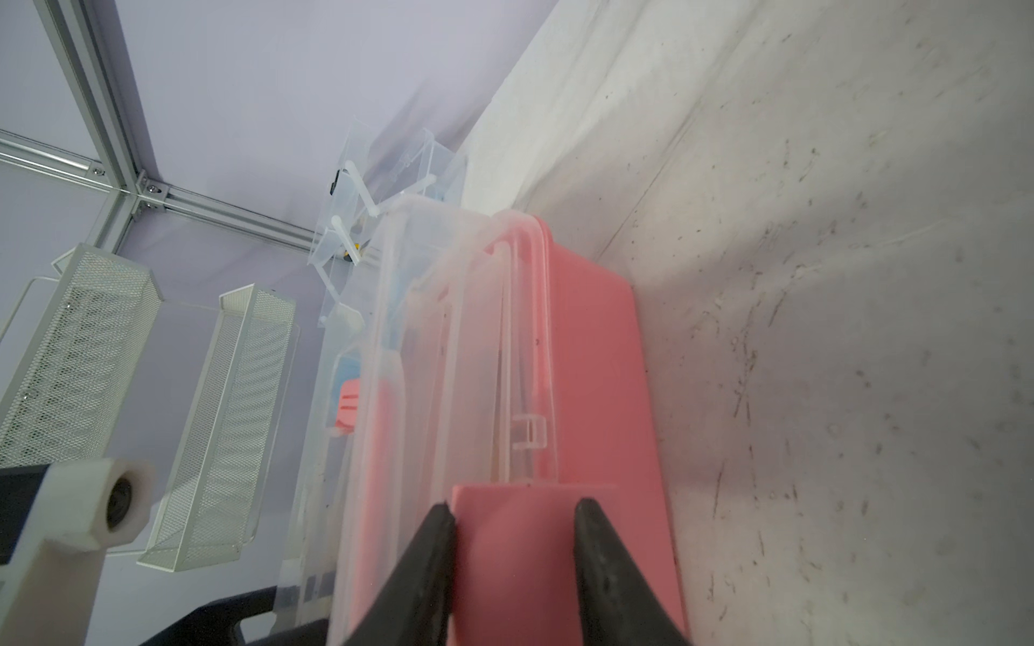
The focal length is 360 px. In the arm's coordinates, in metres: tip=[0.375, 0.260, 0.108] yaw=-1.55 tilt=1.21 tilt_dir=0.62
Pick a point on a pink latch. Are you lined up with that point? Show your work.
Pink latch: at (520, 559)
Going straight down, the gripper lands at: (512, 523)
Gap right in the image ≈ 0.009 m
Gap up in the image ≈ -0.006 m
Image right, in the arm's axes = (cos(yaw), sin(yaw)) = (cos(-1.55), sin(-1.55)) = (0.021, -1.000)
Image up, in the arm's axes = (-sin(yaw), cos(yaw)) = (1.000, 0.021)
Move = gap right · image right + gap up · image up = 0.009 · (0.021, -1.000) + (-0.006) · (1.000, 0.021) = (-0.006, -0.009) m
New position = tip + move = (0.375, 0.260) + (-0.006, -0.009) = (0.369, 0.251) m
Length of the move = √((-0.006)² + (-0.009)²) = 0.011 m
Lined up (within 0.02 m)? 0.011 < 0.02, so yes
